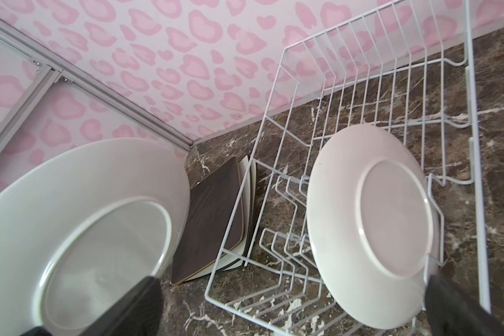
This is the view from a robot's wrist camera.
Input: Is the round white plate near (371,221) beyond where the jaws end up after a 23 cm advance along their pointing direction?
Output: Nope
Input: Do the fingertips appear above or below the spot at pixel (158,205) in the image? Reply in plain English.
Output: The fingertips appear below the spot at pixel (158,205) in the image.
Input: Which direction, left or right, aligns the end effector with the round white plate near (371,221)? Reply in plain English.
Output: The lateral correction needed for the round white plate near (371,221) is to the right.
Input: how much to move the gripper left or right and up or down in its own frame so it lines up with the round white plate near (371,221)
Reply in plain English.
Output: The alignment correction needed for the round white plate near (371,221) in the gripper frame is 7.9 cm to the right and 10.0 cm down.
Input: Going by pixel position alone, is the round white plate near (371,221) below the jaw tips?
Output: Nope.
